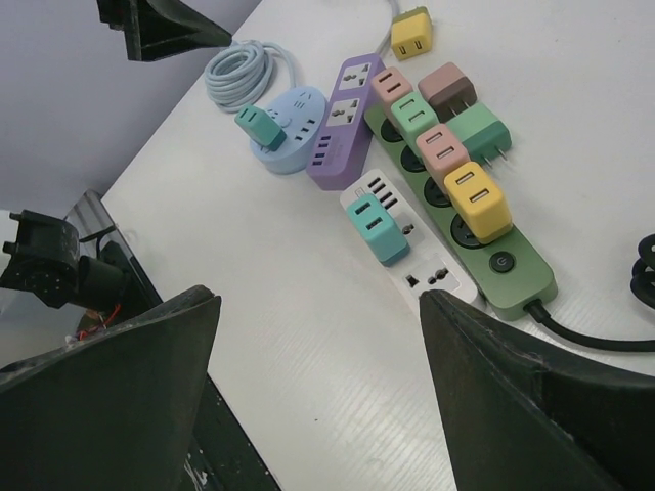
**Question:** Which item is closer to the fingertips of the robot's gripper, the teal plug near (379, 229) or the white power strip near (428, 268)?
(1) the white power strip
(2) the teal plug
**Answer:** 2

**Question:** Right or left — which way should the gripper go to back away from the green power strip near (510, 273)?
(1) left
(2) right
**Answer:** 1

